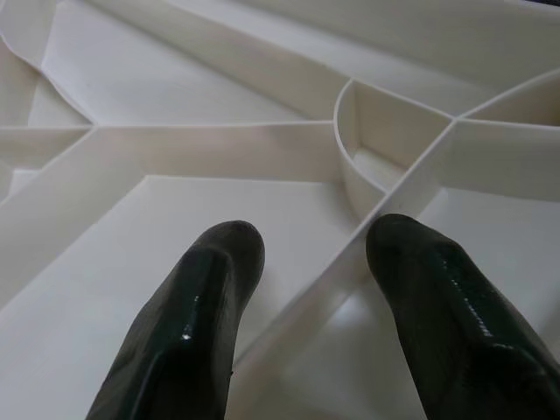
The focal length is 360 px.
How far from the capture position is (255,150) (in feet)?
0.456

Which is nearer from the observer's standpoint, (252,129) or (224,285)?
(224,285)

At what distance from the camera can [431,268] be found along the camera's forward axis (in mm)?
68

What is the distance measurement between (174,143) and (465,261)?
123 mm

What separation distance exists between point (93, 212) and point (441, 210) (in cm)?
14.4

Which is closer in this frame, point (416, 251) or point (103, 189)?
point (416, 251)

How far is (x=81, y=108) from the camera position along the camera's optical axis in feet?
0.657

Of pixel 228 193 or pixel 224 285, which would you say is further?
pixel 228 193

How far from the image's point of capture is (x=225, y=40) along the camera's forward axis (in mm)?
174

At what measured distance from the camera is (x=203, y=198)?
6.08 inches

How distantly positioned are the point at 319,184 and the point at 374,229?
53 millimetres

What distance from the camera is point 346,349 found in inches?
3.99

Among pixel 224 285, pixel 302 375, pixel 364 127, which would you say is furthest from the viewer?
pixel 364 127

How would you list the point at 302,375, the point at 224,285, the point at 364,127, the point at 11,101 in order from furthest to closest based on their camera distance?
the point at 11,101, the point at 364,127, the point at 302,375, the point at 224,285

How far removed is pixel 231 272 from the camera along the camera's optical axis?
7.4cm

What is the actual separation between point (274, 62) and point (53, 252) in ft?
0.418

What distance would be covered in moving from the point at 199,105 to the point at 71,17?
0.546 feet

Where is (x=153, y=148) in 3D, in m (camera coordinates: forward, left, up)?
(0.158, 0.058, 0.027)

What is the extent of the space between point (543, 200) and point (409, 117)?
0.158ft

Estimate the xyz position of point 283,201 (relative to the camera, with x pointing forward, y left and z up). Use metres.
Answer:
(0.139, 0.000, 0.003)

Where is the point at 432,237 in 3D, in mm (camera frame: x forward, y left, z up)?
(75, -31, -6)

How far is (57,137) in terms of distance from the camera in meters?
0.166

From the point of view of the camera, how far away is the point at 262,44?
16.0cm
